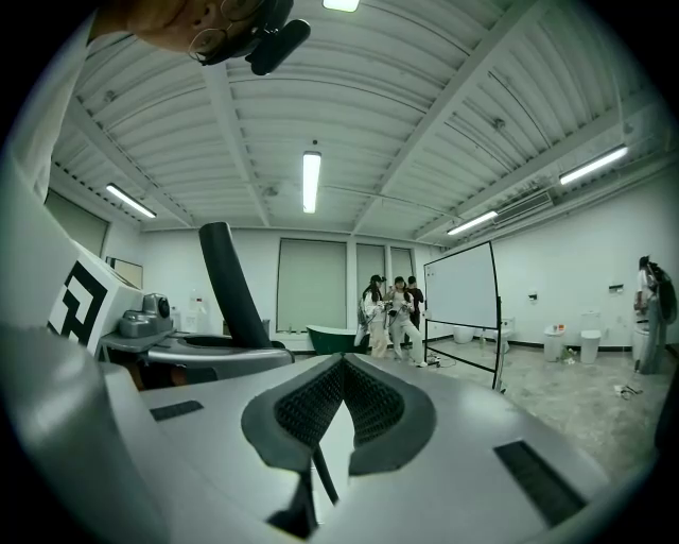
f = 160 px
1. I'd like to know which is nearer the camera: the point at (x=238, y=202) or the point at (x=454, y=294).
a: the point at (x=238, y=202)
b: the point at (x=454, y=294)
b
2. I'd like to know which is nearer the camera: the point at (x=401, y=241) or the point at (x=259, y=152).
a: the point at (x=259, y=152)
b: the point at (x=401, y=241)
a
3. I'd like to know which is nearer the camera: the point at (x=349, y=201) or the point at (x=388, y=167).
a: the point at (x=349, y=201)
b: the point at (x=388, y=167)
b
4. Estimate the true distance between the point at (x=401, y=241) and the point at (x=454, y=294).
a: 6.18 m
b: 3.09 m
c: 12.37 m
b
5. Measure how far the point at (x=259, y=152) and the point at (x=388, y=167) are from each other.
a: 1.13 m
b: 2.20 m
b
